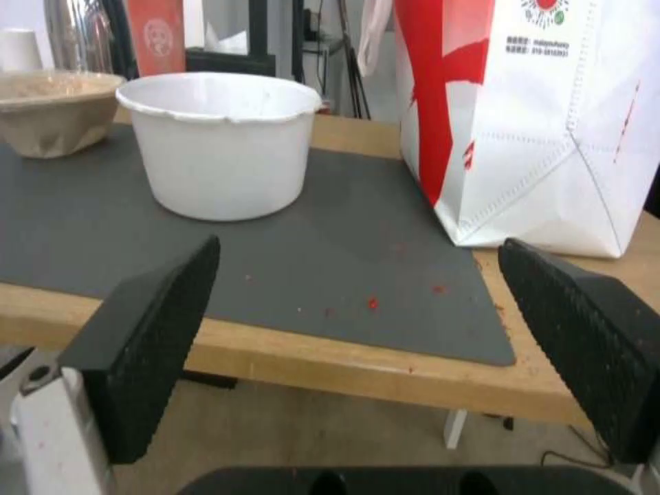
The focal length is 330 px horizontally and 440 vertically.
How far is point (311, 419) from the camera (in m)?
1.17
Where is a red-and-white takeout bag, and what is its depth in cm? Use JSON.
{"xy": [536, 117], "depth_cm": 32.4}
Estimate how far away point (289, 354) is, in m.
0.23
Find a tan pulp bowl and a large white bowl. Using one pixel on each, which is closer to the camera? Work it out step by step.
Tan pulp bowl: at (51, 109), depth ≈ 42.3 cm
Large white bowl: at (219, 144), depth ≈ 32.2 cm
Compare the depths: 32.2 < 42.3
Closer to the camera: large white bowl
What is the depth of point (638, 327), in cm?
7.4
